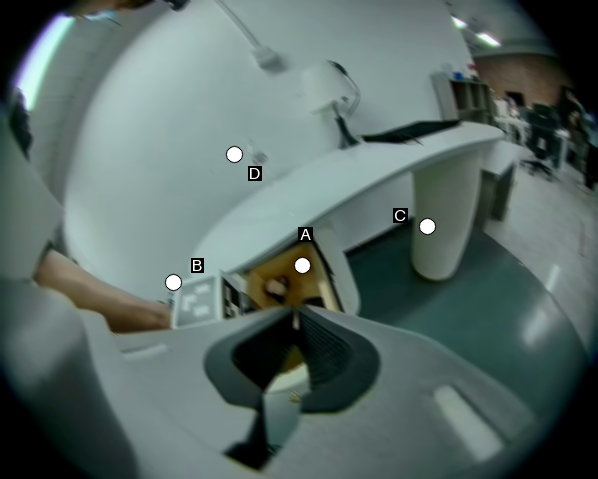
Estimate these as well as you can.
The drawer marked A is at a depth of 0.44 m.
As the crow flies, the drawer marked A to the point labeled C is 0.58 m.
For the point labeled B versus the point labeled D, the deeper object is the point labeled B.
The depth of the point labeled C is 0.49 m.
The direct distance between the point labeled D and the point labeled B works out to 1.22 m.
